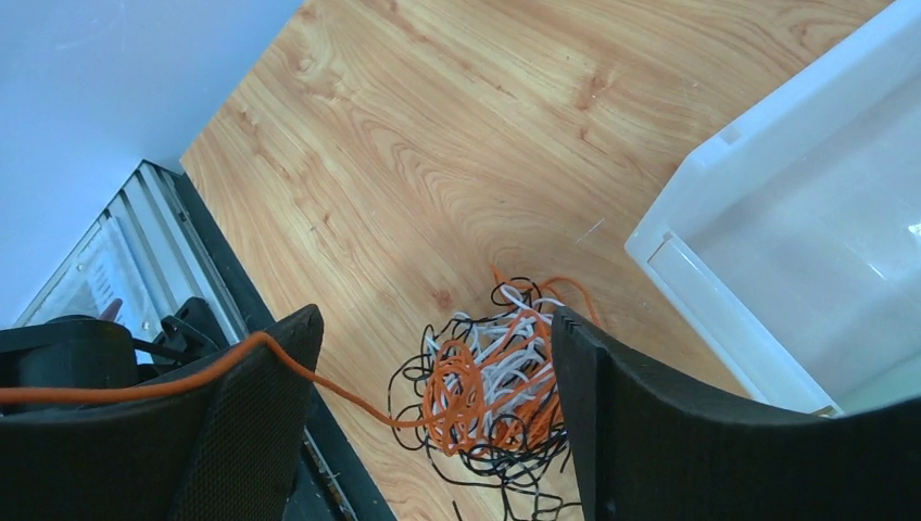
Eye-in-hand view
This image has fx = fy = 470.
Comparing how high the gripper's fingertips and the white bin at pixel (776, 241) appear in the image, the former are lower.
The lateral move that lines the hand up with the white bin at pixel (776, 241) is 0.17 metres to the right.
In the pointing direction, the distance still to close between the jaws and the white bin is 0.08 metres.
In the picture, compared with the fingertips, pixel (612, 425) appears lower.
